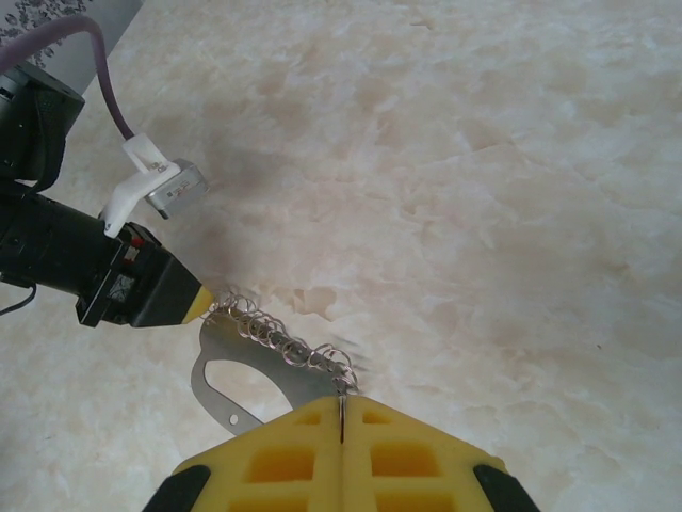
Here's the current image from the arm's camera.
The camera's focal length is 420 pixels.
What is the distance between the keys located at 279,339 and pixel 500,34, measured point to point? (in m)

Roughly 0.346 m.

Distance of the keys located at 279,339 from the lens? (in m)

Roughly 0.343 m.

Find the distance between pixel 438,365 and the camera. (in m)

Roughly 0.293 m.

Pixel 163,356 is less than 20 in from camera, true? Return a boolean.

True

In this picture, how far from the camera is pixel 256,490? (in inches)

Roughly 2.3 in.

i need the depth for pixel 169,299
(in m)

Roughly 0.314 m.

